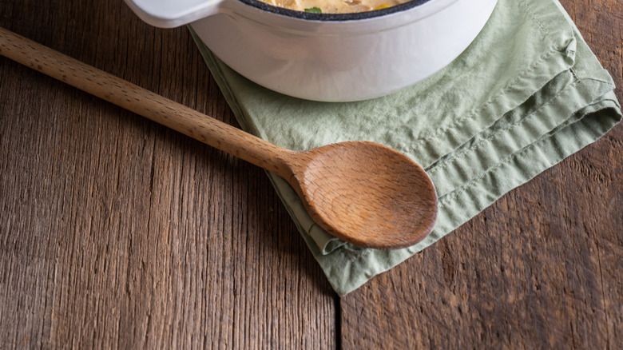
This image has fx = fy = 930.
For the spoon bowl @ 367,194, the width is 53 mm.
The span of the spoon bowl @ 367,194 along its longest direction is 79 mm.
